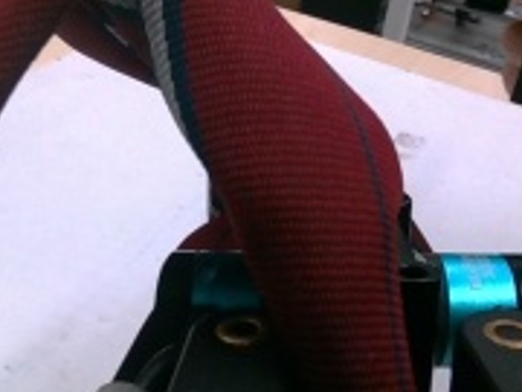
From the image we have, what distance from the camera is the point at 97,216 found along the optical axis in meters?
0.379

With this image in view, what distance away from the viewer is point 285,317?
0.238ft

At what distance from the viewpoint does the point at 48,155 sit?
42.5 centimetres

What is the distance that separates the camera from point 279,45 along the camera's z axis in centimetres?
7.6

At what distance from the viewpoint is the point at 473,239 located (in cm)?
40.3

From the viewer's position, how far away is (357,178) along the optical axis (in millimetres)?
74

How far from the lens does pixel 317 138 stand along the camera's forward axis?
0.074m

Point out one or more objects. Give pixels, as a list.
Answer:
- tie [300, 184]

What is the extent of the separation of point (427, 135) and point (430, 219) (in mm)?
114

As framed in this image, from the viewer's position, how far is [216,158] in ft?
0.240

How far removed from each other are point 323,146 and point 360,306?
0.019 metres

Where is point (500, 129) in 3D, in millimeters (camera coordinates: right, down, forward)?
(204, -57, 531)

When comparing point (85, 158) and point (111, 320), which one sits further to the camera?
point (85, 158)

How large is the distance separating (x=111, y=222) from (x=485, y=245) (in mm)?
234

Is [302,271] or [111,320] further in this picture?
[111,320]

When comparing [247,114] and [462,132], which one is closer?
[247,114]

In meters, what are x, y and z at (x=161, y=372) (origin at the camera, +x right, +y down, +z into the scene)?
(-0.012, 0.022, 0.079)
